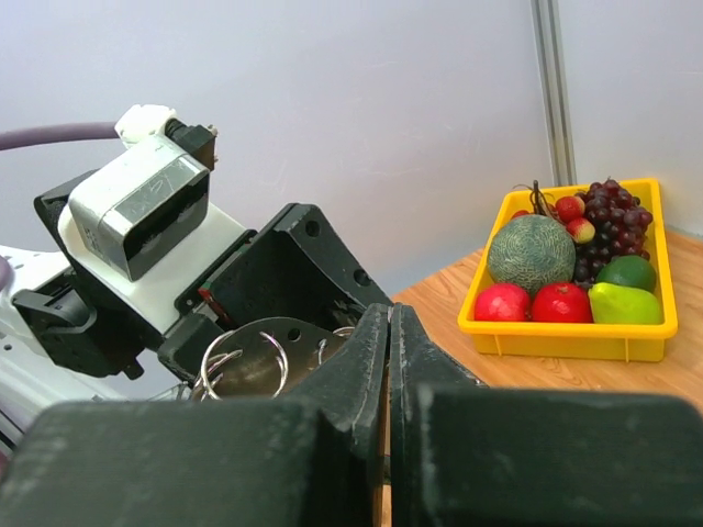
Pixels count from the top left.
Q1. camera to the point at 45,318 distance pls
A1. 11.8 inches

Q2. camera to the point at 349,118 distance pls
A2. 28.6 inches

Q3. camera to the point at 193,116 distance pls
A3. 25.7 inches

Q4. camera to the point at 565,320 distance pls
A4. 21.4 inches

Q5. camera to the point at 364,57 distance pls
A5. 27.6 inches

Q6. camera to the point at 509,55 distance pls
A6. 30.8 inches

